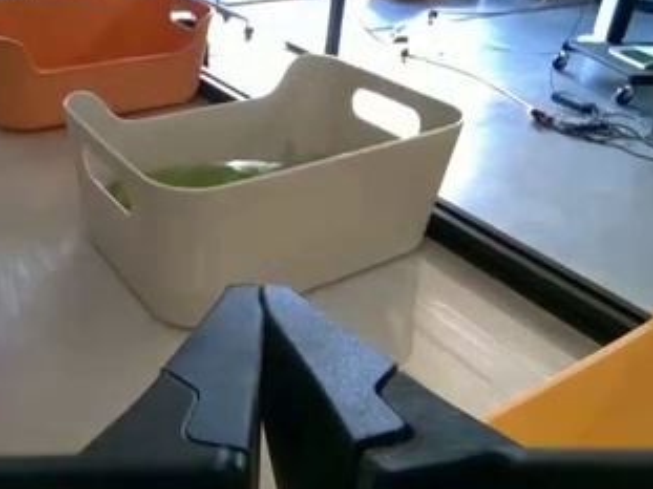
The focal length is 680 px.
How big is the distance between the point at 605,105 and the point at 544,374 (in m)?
3.382

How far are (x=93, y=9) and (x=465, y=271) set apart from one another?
428 millimetres

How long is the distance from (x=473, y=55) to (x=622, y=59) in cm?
75.1

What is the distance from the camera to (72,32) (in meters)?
0.600

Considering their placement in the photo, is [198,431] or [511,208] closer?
[198,431]

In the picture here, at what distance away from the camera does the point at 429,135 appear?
0.359 metres

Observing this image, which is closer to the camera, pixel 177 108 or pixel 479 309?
pixel 479 309

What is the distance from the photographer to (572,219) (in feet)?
7.833

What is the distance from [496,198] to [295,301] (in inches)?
95.96

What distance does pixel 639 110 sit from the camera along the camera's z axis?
339.9 cm

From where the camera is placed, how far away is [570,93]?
353.7 centimetres

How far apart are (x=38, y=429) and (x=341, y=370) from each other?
0.231m

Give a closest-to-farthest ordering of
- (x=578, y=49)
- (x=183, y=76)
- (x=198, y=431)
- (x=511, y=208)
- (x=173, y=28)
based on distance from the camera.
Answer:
(x=198, y=431) → (x=183, y=76) → (x=173, y=28) → (x=511, y=208) → (x=578, y=49)

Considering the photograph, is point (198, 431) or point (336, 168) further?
point (336, 168)

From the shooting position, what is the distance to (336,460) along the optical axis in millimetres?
68

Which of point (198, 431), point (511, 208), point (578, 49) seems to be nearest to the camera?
point (198, 431)

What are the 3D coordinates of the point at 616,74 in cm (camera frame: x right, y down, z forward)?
(150.7, -91.1, 386.8)

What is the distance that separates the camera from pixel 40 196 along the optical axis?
1.368 feet

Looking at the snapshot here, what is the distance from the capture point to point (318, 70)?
456mm

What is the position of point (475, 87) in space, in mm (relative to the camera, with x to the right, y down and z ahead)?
(718, -784, 3504)

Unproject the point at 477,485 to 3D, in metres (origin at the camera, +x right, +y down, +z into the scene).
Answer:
(0.009, 0.014, 0.044)

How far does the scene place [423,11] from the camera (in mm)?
4819
